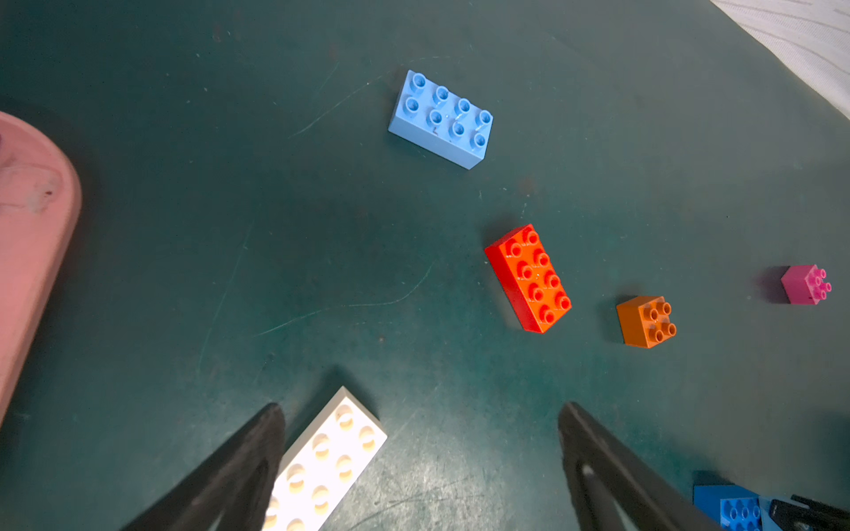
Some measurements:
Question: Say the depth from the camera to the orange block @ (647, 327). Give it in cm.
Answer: ~22.8 cm

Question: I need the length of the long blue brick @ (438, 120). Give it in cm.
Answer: ~6.2 cm

